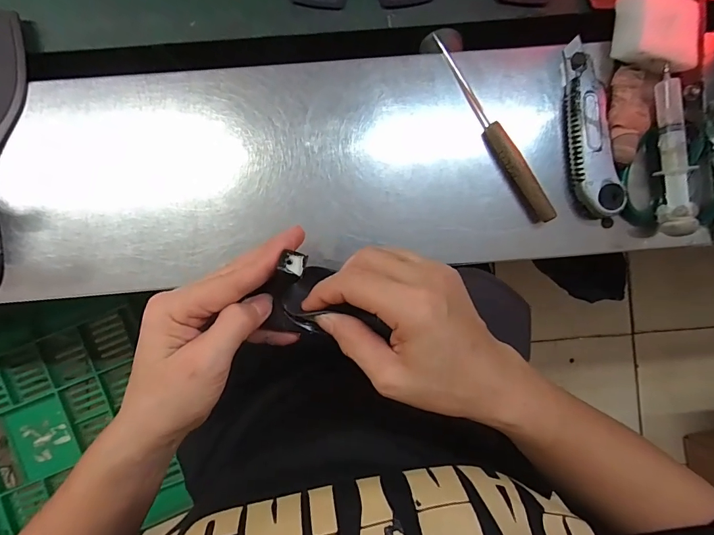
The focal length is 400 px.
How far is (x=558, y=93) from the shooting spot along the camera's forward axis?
0.373 metres

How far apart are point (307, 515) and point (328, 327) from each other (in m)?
0.101

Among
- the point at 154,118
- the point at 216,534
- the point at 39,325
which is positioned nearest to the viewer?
the point at 216,534

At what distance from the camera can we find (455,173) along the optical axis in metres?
0.368

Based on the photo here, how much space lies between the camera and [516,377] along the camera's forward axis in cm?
24.0

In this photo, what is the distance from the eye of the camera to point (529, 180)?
356 mm

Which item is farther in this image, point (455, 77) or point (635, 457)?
point (455, 77)

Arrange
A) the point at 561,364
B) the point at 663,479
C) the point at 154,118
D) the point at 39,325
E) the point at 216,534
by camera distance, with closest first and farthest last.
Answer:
the point at 216,534 < the point at 663,479 < the point at 154,118 < the point at 39,325 < the point at 561,364

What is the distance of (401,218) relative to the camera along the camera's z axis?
1.200 ft

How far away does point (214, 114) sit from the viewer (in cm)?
36.2

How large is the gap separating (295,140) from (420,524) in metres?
0.307

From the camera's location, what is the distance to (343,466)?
23.5 centimetres

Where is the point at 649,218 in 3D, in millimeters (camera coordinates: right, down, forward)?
(276, -46, 375)

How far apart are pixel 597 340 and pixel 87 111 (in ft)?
4.352

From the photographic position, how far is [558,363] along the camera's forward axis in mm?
1226

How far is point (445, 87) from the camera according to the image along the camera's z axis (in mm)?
371

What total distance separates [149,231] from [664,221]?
0.463 m

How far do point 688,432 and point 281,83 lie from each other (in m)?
1.471

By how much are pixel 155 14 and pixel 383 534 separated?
47.1cm

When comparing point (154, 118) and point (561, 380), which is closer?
point (154, 118)

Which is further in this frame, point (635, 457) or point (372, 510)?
point (635, 457)

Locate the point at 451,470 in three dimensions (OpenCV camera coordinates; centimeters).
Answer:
(5.3, 11.4, 22.5)

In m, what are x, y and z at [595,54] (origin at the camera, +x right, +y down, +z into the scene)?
(0.228, -0.203, 0.381)
